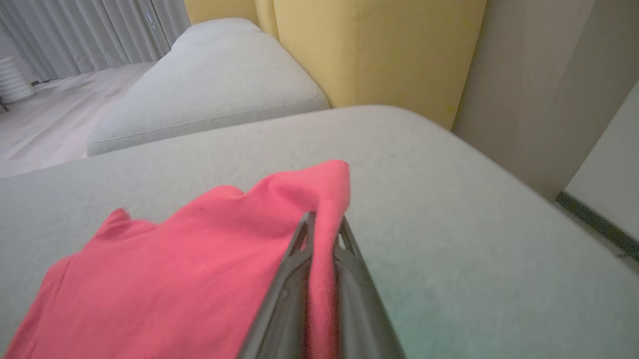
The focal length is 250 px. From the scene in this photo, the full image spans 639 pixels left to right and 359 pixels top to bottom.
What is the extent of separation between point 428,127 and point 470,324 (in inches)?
10.75

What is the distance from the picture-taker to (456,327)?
0.147 m

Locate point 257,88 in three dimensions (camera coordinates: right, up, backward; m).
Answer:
(-0.146, 0.262, -0.575)

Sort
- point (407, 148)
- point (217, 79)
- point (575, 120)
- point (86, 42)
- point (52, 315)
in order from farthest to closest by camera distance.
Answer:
point (86, 42)
point (217, 79)
point (575, 120)
point (407, 148)
point (52, 315)

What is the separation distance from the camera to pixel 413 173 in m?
0.257

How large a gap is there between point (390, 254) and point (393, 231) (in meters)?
0.022

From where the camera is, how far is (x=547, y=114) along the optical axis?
1.436 feet

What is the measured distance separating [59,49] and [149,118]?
3615mm

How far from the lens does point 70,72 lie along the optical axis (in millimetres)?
2728

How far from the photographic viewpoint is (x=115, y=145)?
49.8 centimetres

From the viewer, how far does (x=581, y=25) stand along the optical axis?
34.9cm

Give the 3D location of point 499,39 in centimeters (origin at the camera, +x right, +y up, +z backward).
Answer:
(35.8, 32.2, -47.6)

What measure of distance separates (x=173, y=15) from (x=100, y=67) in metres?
1.075

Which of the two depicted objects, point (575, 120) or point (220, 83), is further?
point (220, 83)

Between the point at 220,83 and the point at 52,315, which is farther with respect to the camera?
the point at 220,83

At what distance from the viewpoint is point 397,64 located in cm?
49.5

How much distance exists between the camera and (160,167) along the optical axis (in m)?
0.291
